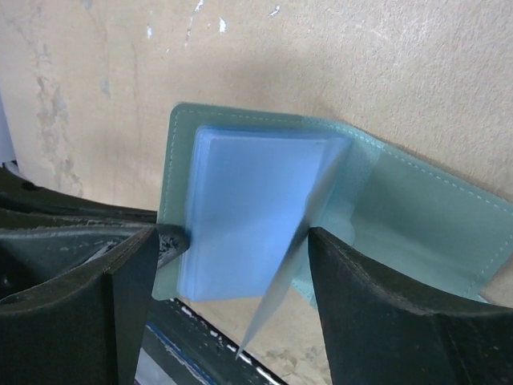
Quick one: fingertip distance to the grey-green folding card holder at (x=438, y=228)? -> roughly 0.087 meters
